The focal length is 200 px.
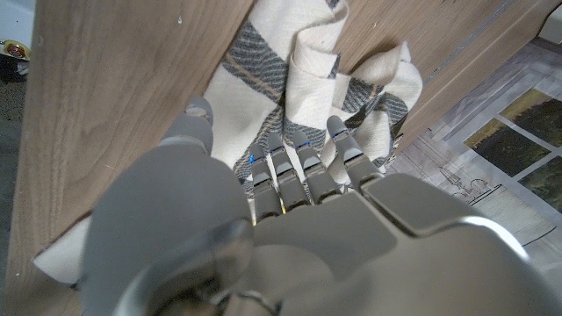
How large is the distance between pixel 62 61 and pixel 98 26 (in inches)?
1.29

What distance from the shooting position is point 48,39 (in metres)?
0.118

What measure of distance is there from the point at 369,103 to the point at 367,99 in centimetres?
4.9

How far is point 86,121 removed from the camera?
0.515 ft

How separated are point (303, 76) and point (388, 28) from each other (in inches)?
5.37

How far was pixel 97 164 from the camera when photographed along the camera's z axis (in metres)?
0.186

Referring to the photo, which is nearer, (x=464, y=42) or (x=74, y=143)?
(x=74, y=143)

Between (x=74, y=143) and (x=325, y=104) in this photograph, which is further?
(x=325, y=104)

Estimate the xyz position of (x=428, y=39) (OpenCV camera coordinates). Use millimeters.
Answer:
(225, -168, 289)

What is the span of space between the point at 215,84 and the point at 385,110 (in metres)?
0.249

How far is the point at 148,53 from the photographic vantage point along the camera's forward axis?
0.145 m

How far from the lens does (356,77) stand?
0.800 ft

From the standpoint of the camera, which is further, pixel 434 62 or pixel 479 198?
pixel 479 198

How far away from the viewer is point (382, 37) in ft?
0.799

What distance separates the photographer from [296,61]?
191mm

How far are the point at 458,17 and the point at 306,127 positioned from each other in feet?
0.919

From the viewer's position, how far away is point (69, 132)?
157mm

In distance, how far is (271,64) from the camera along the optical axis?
7.63 inches

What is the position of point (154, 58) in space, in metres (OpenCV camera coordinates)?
(-0.093, -0.073, 0.149)

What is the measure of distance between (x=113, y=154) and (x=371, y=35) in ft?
0.992

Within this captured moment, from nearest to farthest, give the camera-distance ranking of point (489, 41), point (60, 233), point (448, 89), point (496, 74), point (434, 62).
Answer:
point (60, 233)
point (434, 62)
point (489, 41)
point (448, 89)
point (496, 74)

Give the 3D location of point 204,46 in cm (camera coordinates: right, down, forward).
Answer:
(-5.9, -8.7, 15.9)

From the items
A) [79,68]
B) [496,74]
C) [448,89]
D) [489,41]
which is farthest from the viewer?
[496,74]
